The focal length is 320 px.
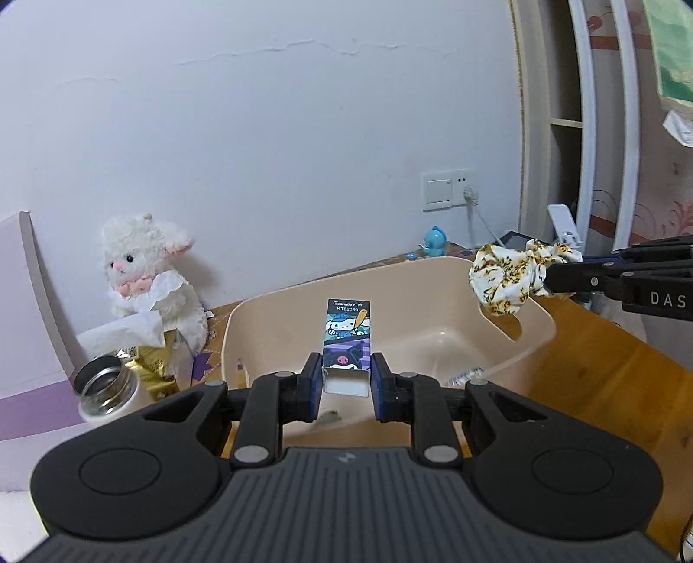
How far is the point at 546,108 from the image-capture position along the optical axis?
0.722 meters

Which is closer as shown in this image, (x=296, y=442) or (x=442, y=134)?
(x=296, y=442)

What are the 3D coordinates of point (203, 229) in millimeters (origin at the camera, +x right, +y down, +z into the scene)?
(-243, -88, 499)

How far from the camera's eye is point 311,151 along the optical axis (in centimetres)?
53.1

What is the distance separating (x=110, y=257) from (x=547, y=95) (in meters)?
1.105

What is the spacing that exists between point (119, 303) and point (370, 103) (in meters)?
0.542

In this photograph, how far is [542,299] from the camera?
1.585 feet

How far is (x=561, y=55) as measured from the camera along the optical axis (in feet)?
2.109

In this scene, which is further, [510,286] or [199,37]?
[199,37]

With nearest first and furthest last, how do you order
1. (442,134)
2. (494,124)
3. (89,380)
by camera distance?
1. (89,380)
2. (442,134)
3. (494,124)

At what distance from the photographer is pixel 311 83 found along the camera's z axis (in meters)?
0.479

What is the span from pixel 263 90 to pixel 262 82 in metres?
0.015

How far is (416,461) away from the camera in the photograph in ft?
0.192

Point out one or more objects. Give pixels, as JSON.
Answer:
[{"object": "basin", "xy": [537, 342]}]

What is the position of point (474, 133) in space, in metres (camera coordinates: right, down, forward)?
(0.303, -0.356, 0.676)

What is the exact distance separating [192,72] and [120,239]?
280 mm

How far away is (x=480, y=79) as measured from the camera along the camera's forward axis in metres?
0.621

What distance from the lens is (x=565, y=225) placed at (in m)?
0.618
